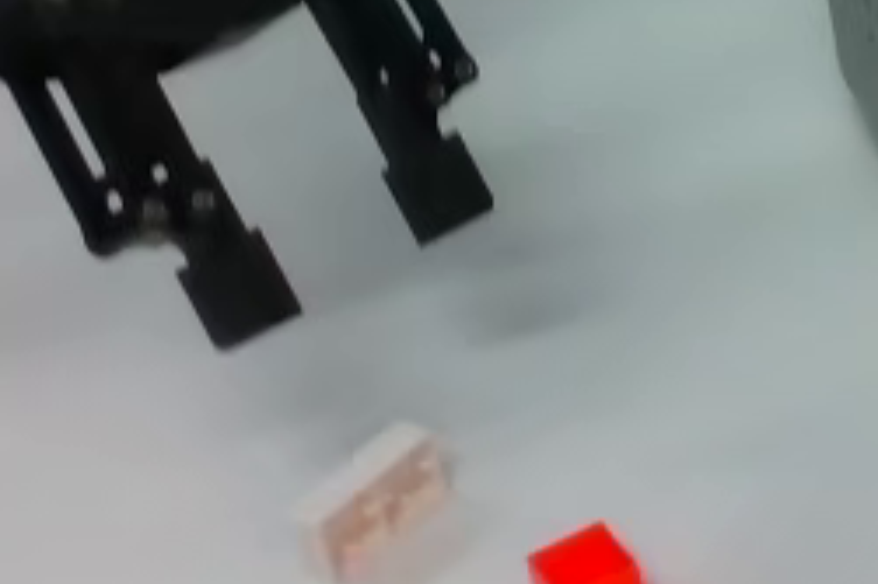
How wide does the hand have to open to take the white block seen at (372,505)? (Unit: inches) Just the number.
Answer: 0.8
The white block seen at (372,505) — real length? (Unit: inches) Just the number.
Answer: 1.4
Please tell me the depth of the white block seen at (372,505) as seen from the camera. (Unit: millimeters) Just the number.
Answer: 425
